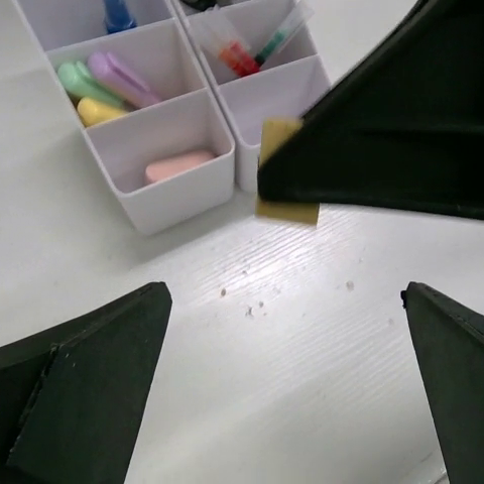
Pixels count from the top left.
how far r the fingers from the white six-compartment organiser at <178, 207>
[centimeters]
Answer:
20.2 centimeters
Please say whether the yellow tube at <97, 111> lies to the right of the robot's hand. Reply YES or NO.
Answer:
NO
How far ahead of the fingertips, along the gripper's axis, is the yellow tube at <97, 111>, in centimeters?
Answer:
16.2 centimeters
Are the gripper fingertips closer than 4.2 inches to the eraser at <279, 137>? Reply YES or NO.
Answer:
YES
